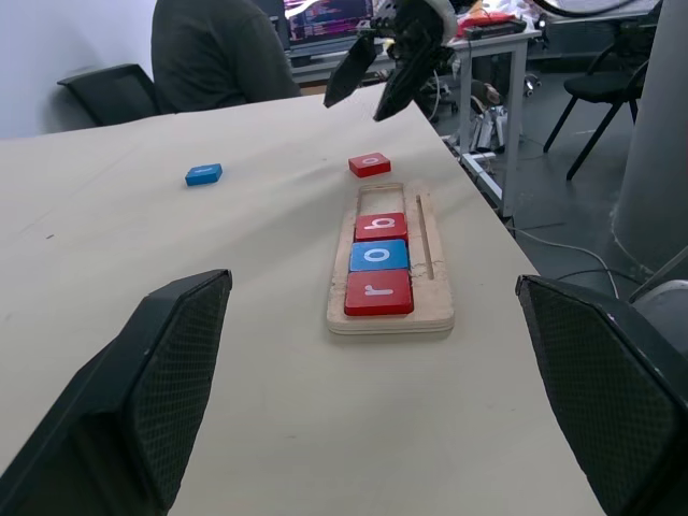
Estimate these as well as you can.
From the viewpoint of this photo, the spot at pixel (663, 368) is 6.1 cm away.
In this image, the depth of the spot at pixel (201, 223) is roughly 33.4 cm.
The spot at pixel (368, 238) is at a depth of 25.6 cm.
